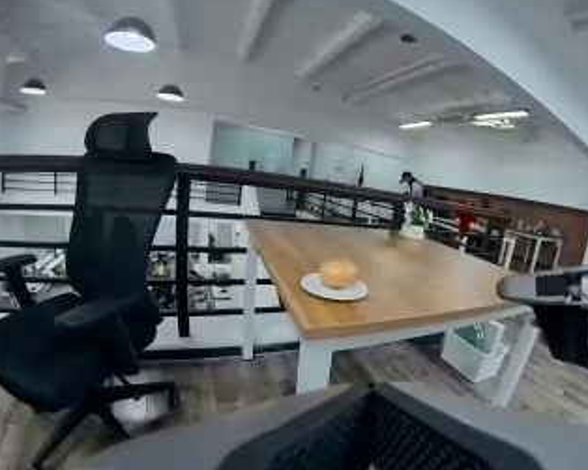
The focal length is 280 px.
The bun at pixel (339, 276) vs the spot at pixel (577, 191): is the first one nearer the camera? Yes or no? yes
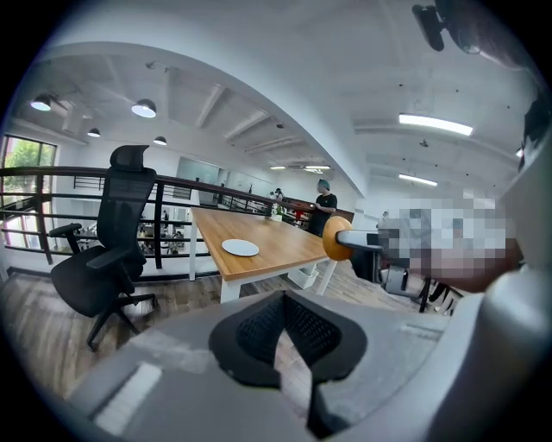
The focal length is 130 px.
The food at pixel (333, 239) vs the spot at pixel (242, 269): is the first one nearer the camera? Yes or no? yes
